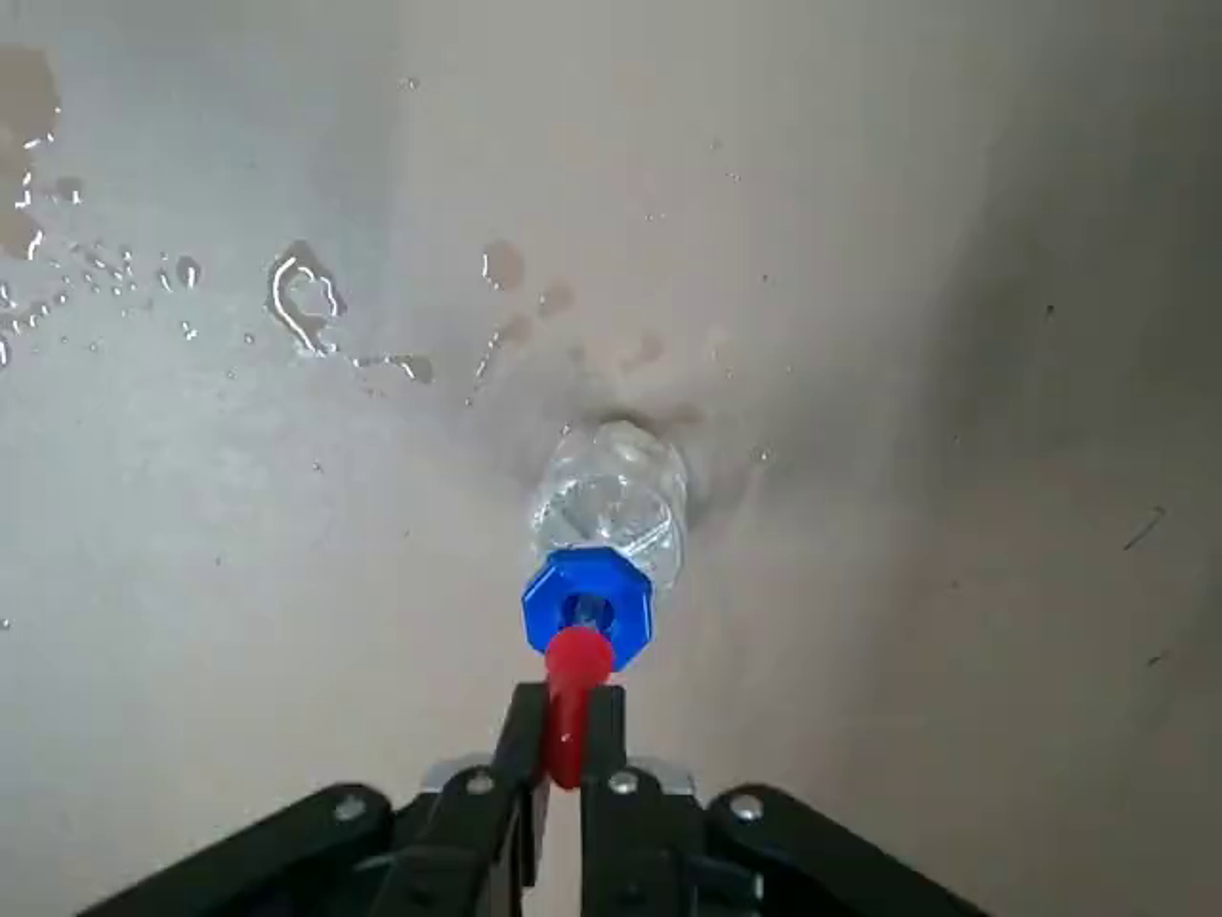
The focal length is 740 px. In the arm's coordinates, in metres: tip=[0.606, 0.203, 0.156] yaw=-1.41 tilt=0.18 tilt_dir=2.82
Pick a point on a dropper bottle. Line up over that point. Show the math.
Dropper bottle: at (602, 526)
Where the gripper would land: (593, 633)
Offset right in the picture ~ -0.003 m
Offset up in the picture ~ 0.011 m
Picture right, in the arm's axes = (cos(yaw), sin(yaw)) = (cos(-1.41), sin(-1.41)) = (0.160, -0.987)
Picture up, in the arm's axes = (-sin(yaw), cos(yaw)) = (0.987, 0.160)
Move = offset right * picture right + offset up * picture up = -0.003 * (0.160, -0.987) + 0.011 * (0.987, 0.160) = (0.010, 0.005) m
Goal = tip + move = (0.606, 0.203) + (0.010, 0.005) = (0.616, 0.208) m
Distance to move = sqrt(0.010**2 + 0.005**2) = 0.011 m
Lined up before moving (within 0.02 m)? 0.011 < 0.02, so yes
